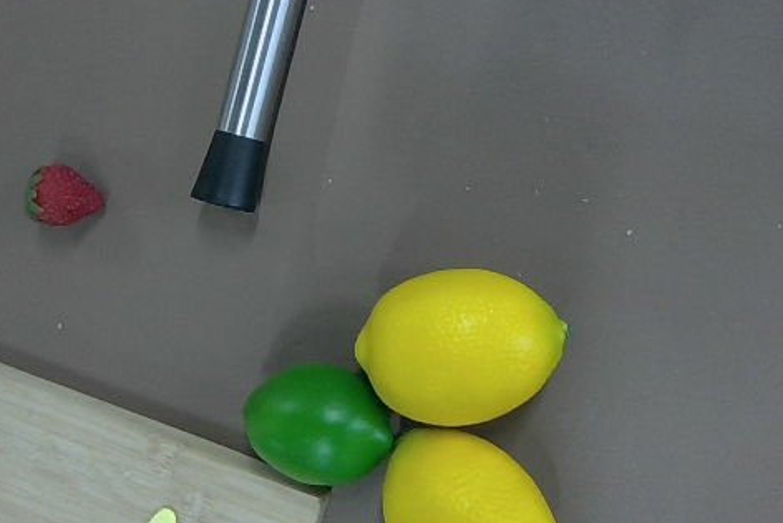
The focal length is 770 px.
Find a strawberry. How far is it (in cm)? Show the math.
Pixel: (60, 198)
Opposite edges: (65, 165), (65, 224)
Apparent span = 224 - 165 = 59 px
Physical span ≈ 3.1 cm
Depth = focal length × physical span / apparent span = 770 × 3.1 / 59 = 40.5 cm
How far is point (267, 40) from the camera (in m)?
0.37
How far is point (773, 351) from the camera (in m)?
0.34
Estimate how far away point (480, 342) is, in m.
0.31
